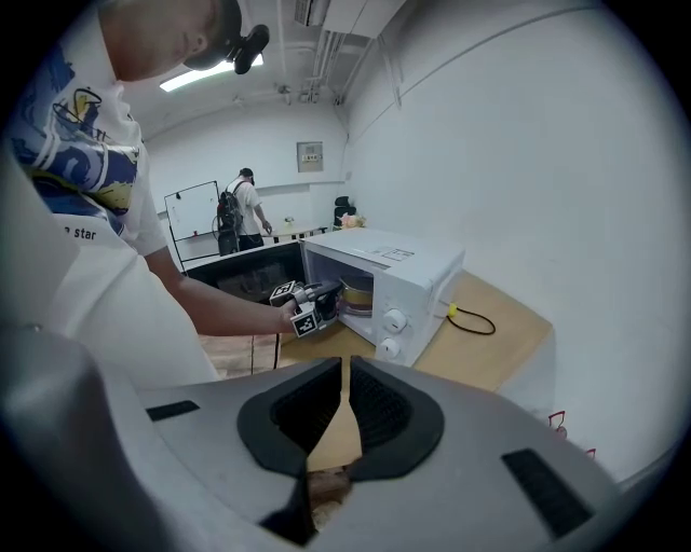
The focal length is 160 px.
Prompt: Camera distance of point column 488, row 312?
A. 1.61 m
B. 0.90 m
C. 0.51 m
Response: C.

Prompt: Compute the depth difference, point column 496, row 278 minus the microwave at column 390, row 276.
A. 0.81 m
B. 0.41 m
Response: B.

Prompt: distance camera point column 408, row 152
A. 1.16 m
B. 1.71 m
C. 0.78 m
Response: A.

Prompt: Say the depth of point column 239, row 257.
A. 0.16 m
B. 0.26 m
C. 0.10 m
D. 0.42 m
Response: D.

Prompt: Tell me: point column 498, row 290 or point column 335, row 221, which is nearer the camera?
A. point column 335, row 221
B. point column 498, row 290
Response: B.

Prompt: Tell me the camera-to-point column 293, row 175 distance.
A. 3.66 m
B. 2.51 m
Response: B.

